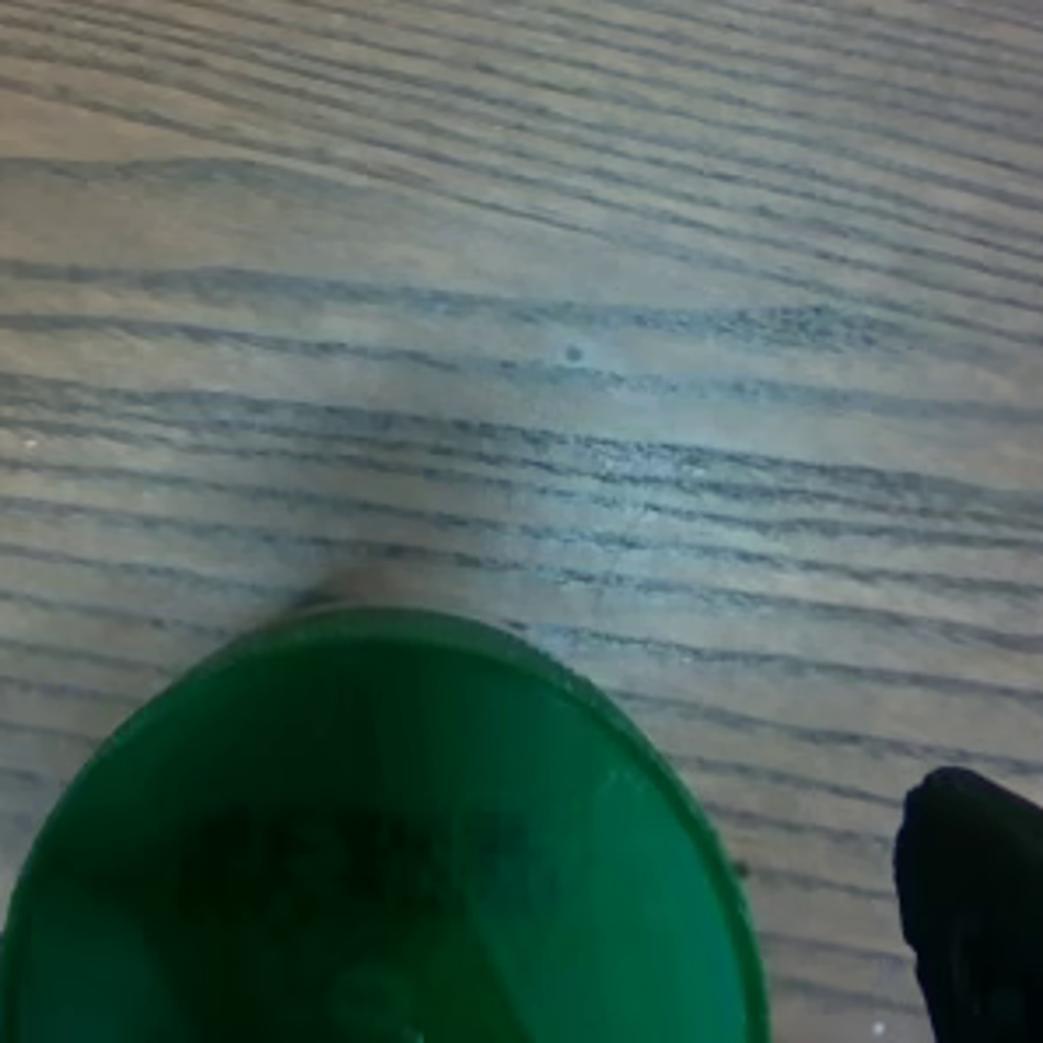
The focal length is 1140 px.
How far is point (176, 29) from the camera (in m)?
0.197
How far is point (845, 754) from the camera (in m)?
0.174
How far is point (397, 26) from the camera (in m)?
0.195
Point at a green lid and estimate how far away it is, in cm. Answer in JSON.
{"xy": [379, 845], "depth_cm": 9.6}
